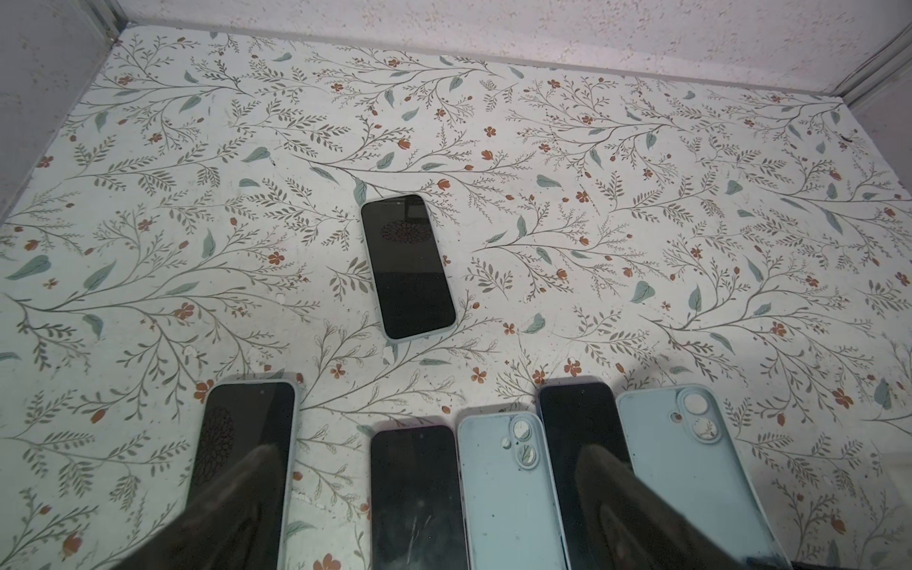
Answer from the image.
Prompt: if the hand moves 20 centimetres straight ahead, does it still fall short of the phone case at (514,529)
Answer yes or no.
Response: no

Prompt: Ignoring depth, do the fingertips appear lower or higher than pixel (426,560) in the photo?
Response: higher

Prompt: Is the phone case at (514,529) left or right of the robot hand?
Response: right

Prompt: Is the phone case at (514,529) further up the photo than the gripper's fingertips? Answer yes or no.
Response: no

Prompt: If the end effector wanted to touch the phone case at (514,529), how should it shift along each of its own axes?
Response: 7.0 centimetres right, 18.7 centimetres down and 8.0 centimetres forward

